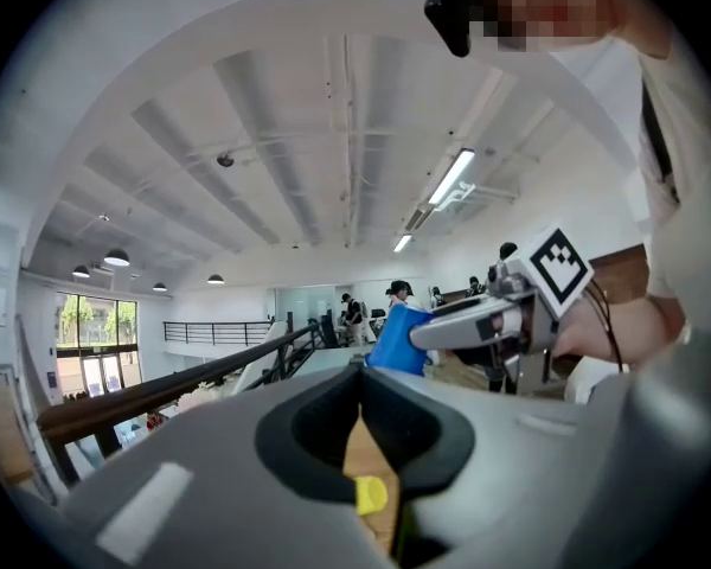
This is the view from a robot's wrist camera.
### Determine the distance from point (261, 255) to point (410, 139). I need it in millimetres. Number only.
5565

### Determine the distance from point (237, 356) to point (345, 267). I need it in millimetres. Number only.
5118

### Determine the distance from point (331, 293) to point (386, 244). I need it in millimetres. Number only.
2546

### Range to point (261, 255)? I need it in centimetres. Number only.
570.5

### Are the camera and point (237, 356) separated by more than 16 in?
Yes.

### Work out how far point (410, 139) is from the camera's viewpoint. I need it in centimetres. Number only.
207.5

